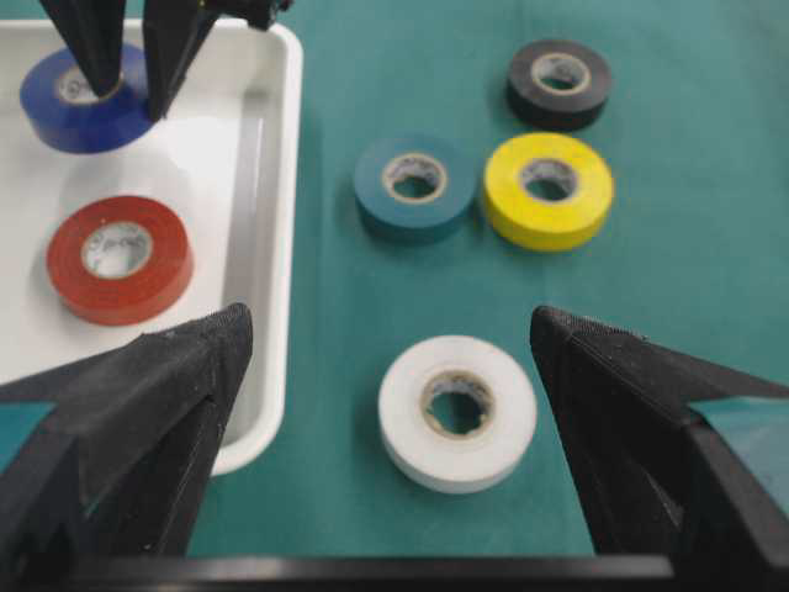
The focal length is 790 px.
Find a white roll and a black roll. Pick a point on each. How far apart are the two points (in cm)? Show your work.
White roll: pixel (445, 461), depth ≈ 37.5 cm
Black roll: pixel (565, 104), depth ≈ 50.1 cm
Gap across the image ≈ 21.7 cm
Depth gap = 50.1 - 37.5 = 12.6 cm
Distance = √(gap across the image² + depth gap²) = √(21.7² + 12.6²) = 25.1 cm
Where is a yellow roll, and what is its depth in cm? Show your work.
Position in the image: (540, 225)
Opposite edges: (486, 192), (613, 192)
Apparent size = 613 - 486 = 127 px
Real size ≈ 7.4 cm
Distance from the camera = focal length × real size / apparent size = 790 × 7.4 / 127 = 46.0 cm
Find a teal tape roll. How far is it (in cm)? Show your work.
Position in the image: (396, 215)
Opposite edges: (355, 188), (475, 188)
Apparent size = 475 - 355 = 120 px
Real size ≈ 7.0 cm
Distance from the camera = focal length × real size / apparent size = 790 × 7.0 / 120 = 46.1 cm
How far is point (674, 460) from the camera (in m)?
0.103
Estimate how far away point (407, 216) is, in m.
0.451
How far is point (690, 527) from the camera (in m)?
0.101
